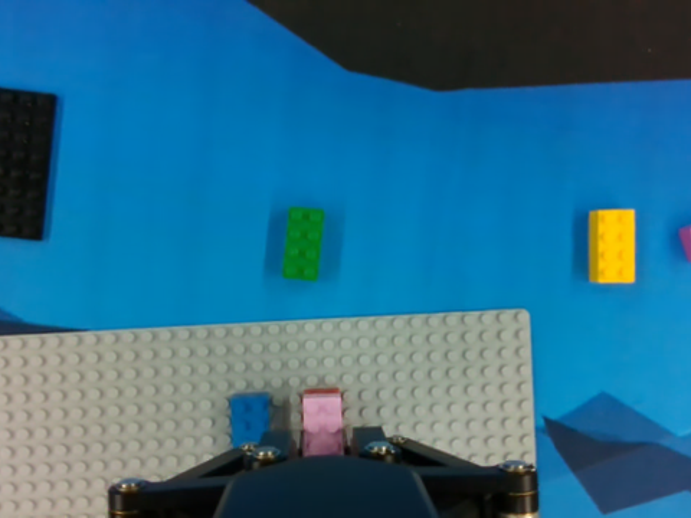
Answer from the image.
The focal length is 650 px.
- range to the spot at (530, 61): 29.8cm.
- gray plate position in the image: (35, 417)
- distance the spot at (392, 274) to the pink brick at (323, 422): 7.3cm.
- blue brick pixel: (248, 419)
